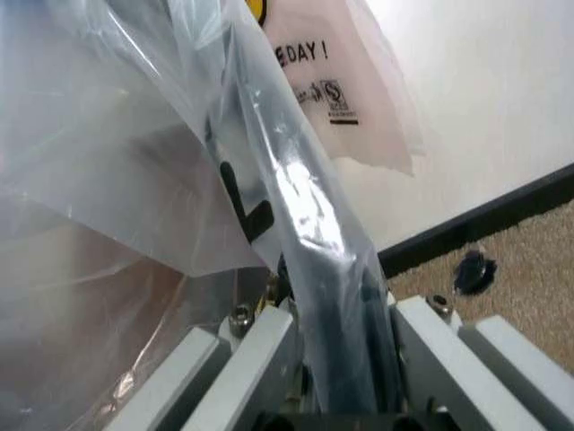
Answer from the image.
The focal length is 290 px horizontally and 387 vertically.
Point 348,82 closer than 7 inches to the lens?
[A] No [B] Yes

A

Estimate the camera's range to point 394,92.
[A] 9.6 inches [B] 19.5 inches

A

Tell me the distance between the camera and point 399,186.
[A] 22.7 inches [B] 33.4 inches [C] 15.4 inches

C

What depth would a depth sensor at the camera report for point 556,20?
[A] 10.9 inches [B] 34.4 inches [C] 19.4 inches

A

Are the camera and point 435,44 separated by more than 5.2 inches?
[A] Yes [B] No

A

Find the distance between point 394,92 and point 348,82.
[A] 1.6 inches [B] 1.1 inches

A

